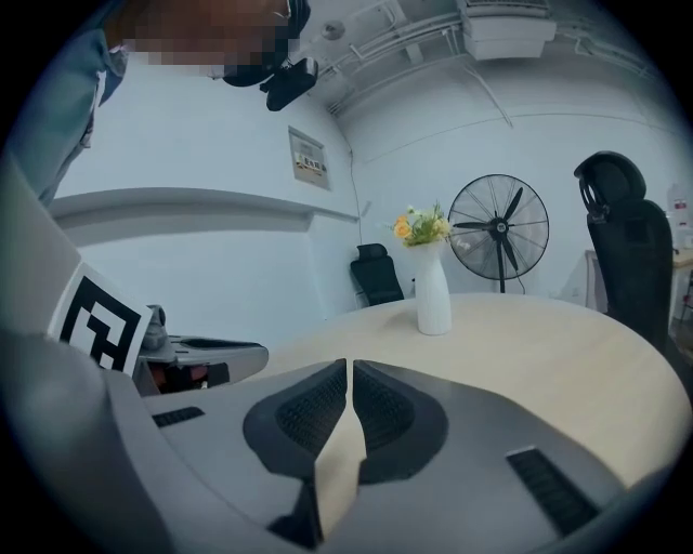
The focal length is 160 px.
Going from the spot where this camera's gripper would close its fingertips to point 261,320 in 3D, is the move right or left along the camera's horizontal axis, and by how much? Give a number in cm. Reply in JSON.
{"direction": "left", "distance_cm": 54.7}

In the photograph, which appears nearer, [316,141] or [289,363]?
[289,363]

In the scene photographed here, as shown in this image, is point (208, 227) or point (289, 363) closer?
point (289, 363)

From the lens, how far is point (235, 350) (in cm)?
12.9

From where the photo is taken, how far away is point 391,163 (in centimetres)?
154.8

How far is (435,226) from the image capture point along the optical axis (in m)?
0.357

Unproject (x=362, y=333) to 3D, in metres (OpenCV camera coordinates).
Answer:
(0.036, 0.183, 0.527)

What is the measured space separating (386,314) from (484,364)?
0.443 meters

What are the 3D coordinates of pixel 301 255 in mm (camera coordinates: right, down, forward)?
(-394, -183, 1252)

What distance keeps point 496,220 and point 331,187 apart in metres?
1.422

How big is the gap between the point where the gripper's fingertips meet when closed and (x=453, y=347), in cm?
34.1

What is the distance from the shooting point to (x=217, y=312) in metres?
0.709

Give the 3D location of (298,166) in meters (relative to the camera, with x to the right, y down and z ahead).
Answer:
(-0.430, -0.917, 1.135)

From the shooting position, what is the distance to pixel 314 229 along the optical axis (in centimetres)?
128.6

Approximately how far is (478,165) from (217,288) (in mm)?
2262

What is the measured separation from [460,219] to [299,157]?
140.2cm

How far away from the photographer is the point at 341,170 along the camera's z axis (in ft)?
5.220

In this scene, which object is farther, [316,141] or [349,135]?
[349,135]

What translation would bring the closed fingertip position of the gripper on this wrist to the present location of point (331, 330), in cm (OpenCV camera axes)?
(-6.8, 14.7, 50.6)

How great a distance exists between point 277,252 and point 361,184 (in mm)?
1323

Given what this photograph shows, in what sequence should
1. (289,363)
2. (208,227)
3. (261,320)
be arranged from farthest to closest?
(261,320) → (208,227) → (289,363)

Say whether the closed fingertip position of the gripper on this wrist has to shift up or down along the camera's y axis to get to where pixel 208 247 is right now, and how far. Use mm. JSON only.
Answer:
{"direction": "up", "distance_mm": 224}

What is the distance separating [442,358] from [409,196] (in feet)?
5.460

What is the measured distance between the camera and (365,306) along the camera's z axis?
175.5 cm

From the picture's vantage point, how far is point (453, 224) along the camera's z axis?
3.721ft

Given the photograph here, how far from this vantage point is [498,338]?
0.958 feet

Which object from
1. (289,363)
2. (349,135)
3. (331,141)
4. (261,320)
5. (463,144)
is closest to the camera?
(289,363)
